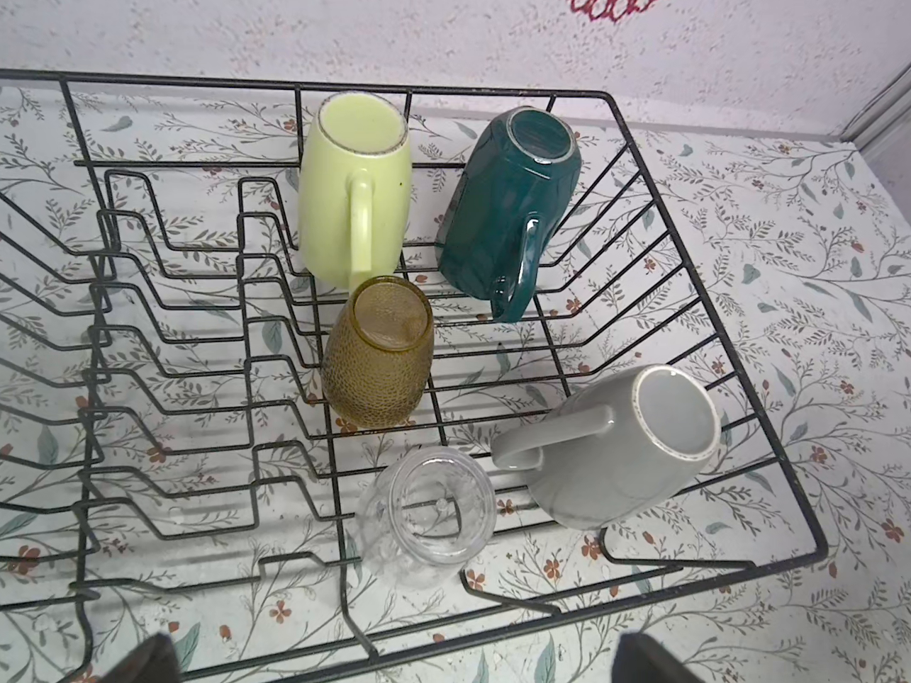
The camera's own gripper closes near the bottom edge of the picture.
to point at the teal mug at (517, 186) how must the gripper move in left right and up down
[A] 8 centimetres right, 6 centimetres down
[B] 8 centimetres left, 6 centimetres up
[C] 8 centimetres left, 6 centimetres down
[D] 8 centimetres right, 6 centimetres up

D

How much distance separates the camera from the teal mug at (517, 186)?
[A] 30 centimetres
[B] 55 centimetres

A

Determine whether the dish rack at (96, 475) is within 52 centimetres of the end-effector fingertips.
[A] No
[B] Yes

B

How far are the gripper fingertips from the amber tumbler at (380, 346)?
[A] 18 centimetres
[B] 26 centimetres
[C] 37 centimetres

A

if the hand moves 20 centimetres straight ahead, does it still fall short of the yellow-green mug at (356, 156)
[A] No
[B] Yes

B

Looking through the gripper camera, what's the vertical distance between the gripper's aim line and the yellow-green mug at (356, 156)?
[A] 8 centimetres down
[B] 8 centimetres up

B

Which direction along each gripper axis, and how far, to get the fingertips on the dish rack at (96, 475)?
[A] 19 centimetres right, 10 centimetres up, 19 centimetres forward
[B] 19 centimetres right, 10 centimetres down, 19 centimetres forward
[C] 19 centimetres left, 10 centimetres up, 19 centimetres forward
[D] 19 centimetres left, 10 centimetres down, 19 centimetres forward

D

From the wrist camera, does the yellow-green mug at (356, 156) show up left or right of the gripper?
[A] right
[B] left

B

